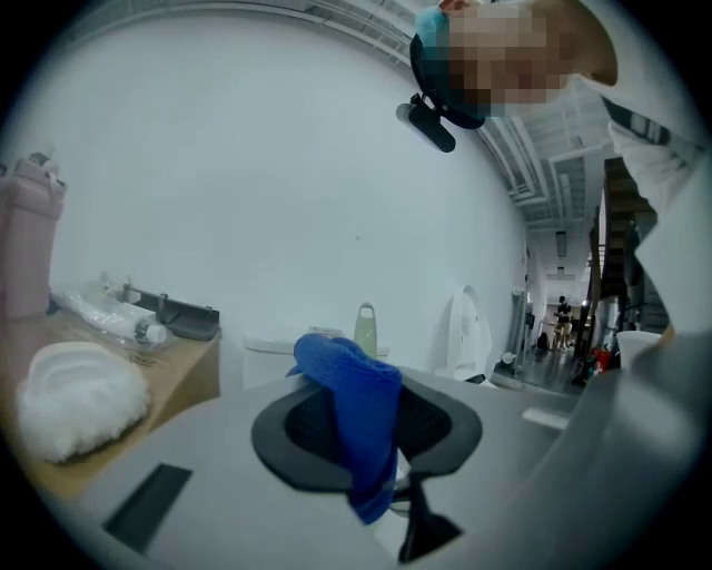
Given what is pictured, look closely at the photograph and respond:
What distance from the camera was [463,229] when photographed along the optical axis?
98.4cm

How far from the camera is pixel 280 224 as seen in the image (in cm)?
49.7

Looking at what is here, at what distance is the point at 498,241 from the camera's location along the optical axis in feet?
4.389

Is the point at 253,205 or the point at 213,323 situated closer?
the point at 213,323

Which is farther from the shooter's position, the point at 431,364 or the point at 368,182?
the point at 431,364

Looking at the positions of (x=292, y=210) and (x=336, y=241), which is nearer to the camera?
(x=292, y=210)

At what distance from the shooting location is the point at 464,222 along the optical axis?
3.268 feet

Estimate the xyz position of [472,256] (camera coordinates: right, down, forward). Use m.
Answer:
(0.795, -0.188, 1.041)

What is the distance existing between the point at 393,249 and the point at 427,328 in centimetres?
44.6

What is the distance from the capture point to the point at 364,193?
0.637 meters

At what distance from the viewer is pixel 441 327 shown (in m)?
0.868

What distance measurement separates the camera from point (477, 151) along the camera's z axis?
1227 millimetres

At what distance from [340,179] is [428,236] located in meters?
0.512

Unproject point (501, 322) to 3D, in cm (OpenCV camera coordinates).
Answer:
(148.0, 40.6, 141.7)

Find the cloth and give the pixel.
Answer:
(358, 424)

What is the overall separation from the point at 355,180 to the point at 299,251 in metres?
0.367

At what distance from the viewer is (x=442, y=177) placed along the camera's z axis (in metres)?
0.890

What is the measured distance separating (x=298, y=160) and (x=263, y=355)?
62.5 cm
